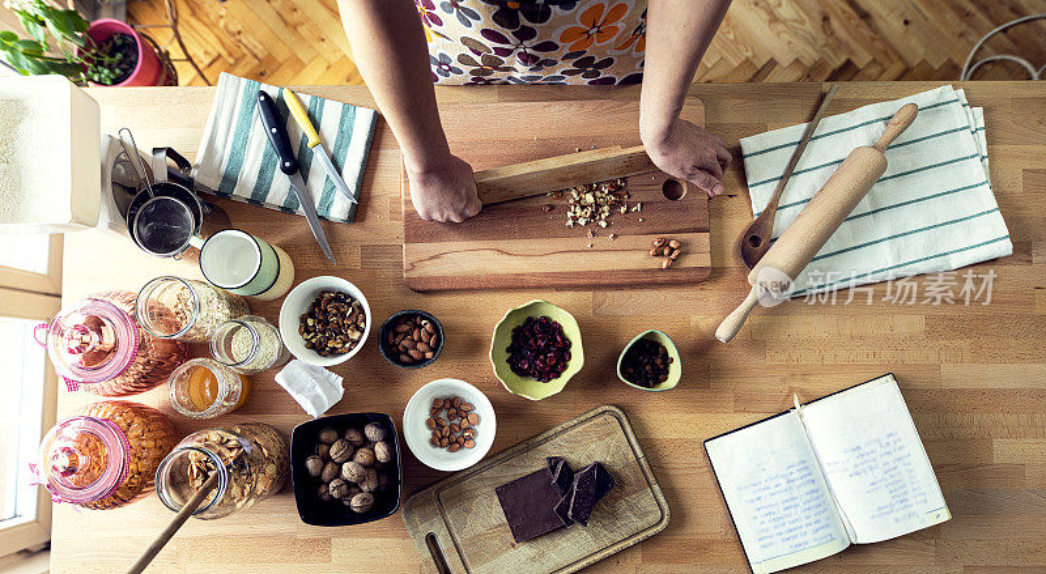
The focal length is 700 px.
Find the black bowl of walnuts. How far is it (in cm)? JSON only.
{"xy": [345, 468], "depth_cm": 85.9}
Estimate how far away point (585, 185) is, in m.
0.950
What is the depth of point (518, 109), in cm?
96.8
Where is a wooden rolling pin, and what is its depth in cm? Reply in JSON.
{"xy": [817, 221], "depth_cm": 87.9}
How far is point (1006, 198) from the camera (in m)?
0.966
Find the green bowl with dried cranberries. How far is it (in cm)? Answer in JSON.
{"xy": [528, 360], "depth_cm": 92.0}
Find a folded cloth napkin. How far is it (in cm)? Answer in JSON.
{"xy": [901, 202], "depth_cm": 95.3}
